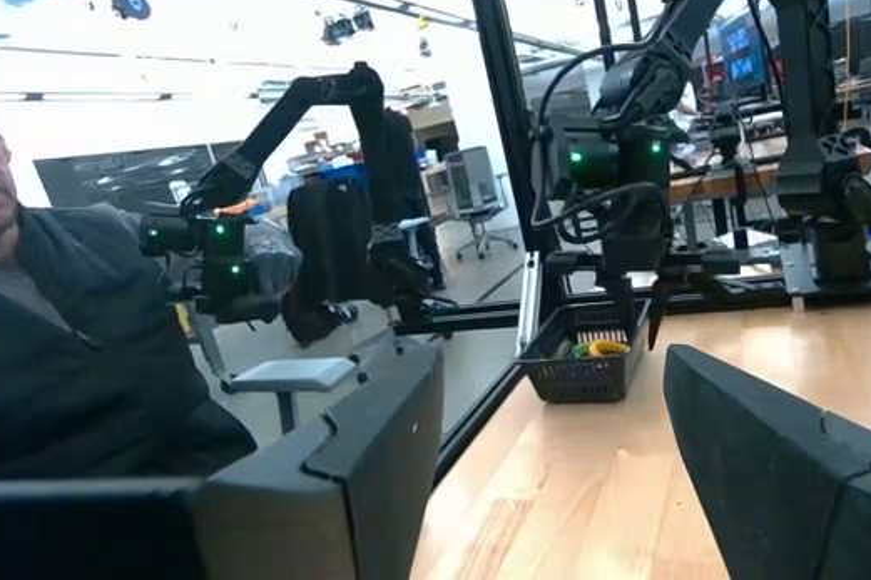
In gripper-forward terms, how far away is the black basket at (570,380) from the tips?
35.9 centimeters
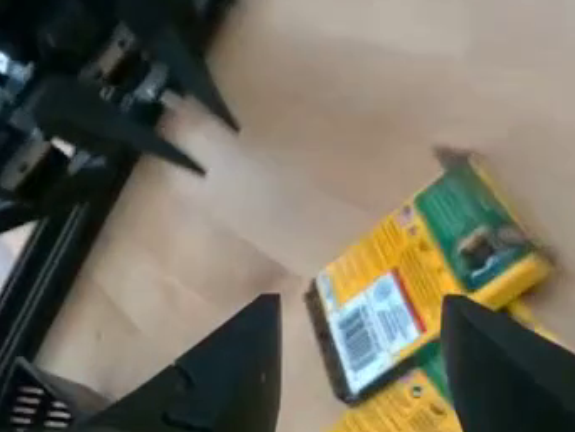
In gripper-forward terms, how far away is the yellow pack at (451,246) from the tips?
11.9 centimeters
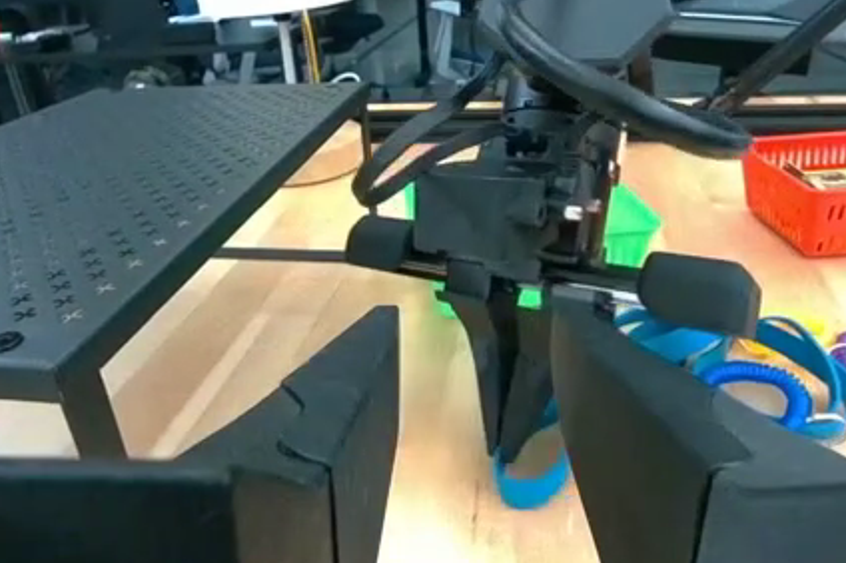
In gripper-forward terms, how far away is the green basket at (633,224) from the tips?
34.5 centimeters
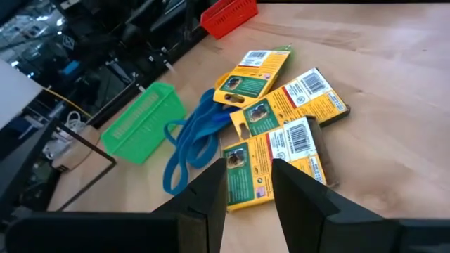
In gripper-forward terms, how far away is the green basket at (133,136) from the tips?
22.8 centimeters
